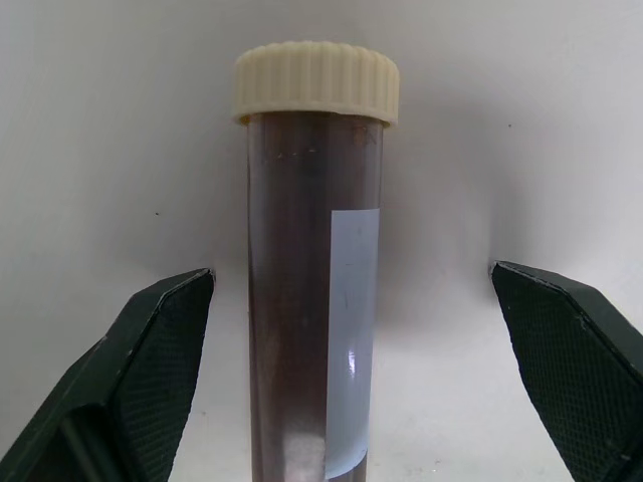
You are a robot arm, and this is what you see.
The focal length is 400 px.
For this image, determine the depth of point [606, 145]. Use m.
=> 0.099 m
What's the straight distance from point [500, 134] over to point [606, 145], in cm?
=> 2.7 cm
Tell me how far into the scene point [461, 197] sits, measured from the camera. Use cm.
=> 10.0 cm
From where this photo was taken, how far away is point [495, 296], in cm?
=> 10.5 cm
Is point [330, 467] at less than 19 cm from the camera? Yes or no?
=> Yes
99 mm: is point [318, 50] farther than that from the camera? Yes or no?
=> No
